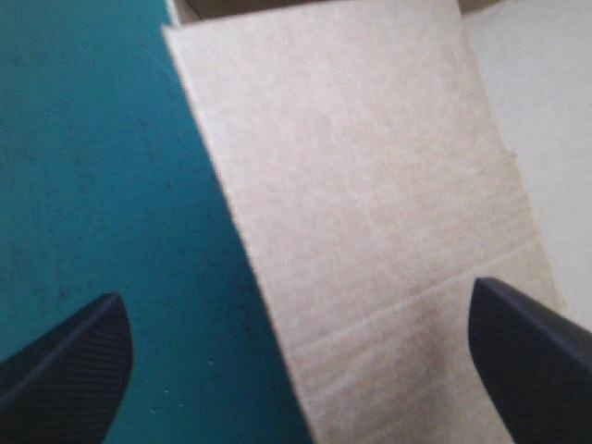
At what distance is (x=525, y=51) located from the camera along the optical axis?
0.661 feet

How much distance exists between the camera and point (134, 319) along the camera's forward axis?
249mm

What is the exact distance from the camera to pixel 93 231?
0.827 ft

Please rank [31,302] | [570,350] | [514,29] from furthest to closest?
[31,302], [514,29], [570,350]

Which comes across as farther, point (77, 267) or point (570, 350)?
point (77, 267)

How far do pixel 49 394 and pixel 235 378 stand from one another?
16.4 centimetres

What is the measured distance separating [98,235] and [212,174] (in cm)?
7.4

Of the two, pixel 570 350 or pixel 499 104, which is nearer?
pixel 570 350

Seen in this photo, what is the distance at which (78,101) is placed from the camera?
0.25 m

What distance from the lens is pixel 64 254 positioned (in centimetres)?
25.7

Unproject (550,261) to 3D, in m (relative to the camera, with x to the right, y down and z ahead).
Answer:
(0.113, 0.027, 0.202)

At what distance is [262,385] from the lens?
0.23 m

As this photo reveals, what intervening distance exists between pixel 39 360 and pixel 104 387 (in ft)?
0.08

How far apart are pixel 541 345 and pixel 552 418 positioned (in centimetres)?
1.3

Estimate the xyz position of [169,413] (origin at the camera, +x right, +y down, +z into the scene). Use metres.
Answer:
(-0.065, 0.114, 0.245)

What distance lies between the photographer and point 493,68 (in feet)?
0.67

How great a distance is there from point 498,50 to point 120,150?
0.631 ft

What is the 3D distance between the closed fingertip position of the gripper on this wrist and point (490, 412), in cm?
6.3

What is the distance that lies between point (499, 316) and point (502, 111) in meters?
0.13

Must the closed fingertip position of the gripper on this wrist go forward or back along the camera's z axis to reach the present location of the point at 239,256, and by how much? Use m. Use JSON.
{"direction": "forward", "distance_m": 0.115}

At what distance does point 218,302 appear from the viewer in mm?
238

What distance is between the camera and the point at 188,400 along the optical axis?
9.57 inches

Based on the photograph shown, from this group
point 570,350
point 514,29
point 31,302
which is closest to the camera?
point 570,350

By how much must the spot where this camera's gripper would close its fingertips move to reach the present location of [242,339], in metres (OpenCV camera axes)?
(-0.027, 0.041, 0.116)

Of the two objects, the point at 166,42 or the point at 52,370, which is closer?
the point at 52,370

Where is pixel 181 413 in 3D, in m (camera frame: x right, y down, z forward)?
(-0.058, 0.114, 0.244)

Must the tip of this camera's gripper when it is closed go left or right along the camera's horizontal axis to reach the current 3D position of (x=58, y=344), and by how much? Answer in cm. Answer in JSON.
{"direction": "left", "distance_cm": 4.7}
